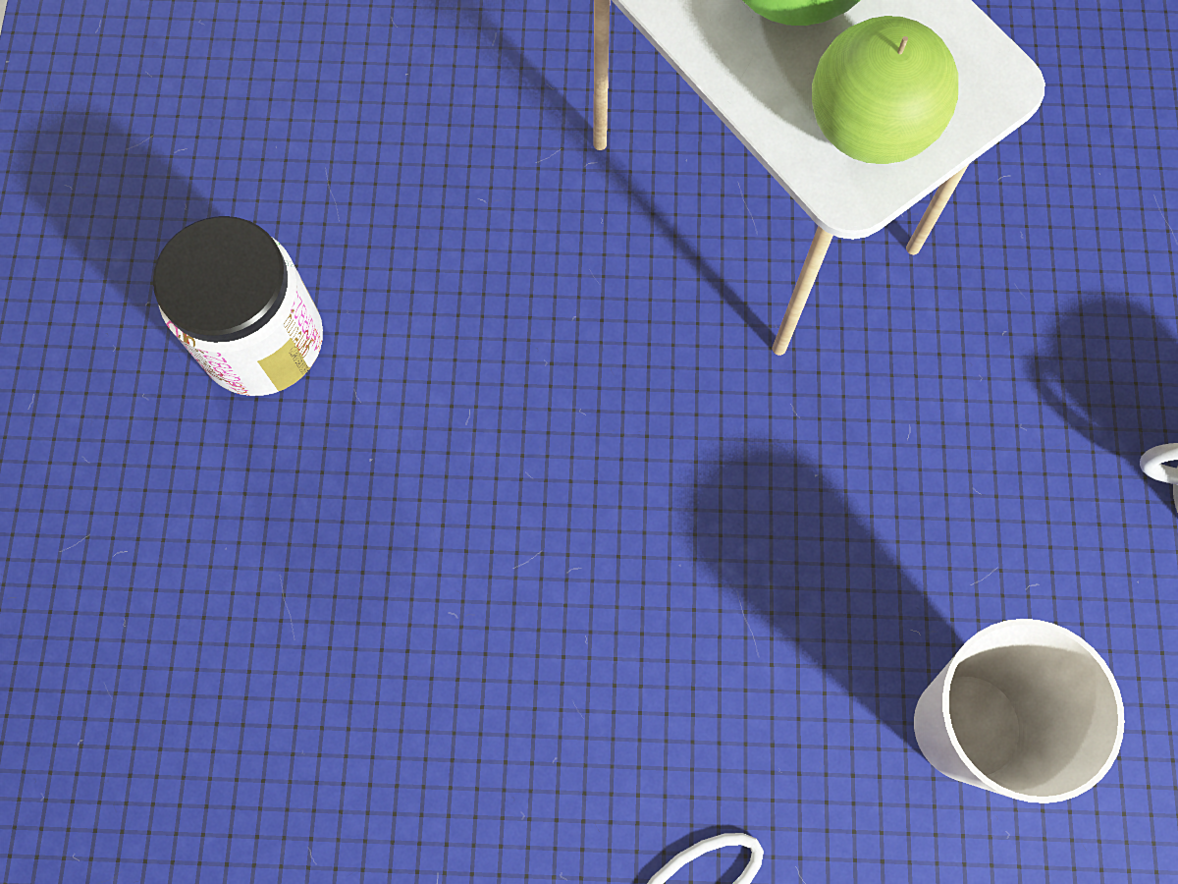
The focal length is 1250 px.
**Question:** the jar at (238, 304) broader than 3 cm
**Answer:** yes

**Question:** What distance separates the cup at (1023, 713) from the camera? Tell me briefly.
**Answer:** The cup at (1023, 713) sits about 73.2 cm away.

**Question:** Tell me how long the jar at (238, 304) is, end to end. Tell me briefly.
**Answer:** Around 11.7 cm long.

**Question:** What's the camera's distance to the jar at (238, 304)? Tell me briefly.
**Answer:** Depth: 71.2 cm.

